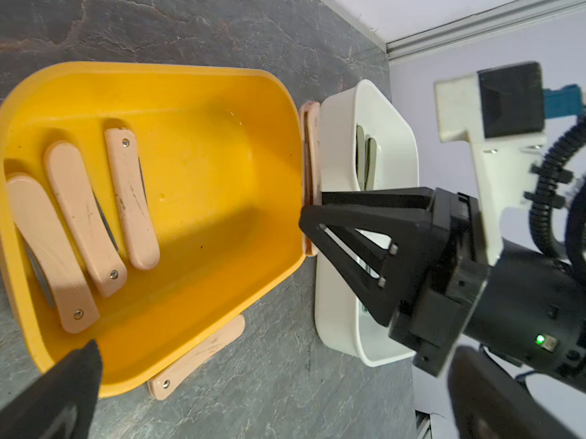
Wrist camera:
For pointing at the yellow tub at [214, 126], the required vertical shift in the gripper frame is down.
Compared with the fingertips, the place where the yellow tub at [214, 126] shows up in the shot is higher.
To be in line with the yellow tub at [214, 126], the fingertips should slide 1.8 inches left.
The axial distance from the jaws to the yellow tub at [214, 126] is 10.1 inches.
